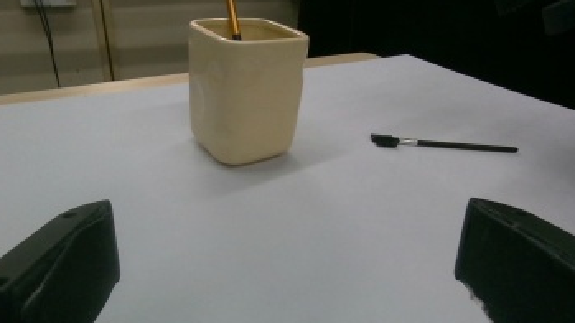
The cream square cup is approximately 0.10 meters in width.
